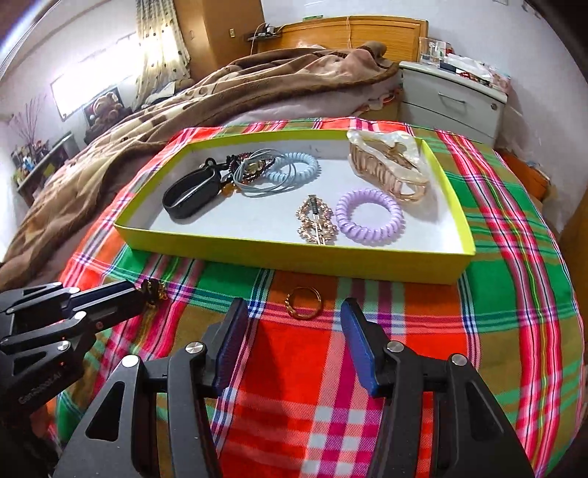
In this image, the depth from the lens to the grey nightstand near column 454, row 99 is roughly 48.0 cm.
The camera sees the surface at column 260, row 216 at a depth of 18.0 cm.
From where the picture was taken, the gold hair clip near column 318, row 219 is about 16.7 cm away.
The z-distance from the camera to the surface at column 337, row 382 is 10.0 cm.
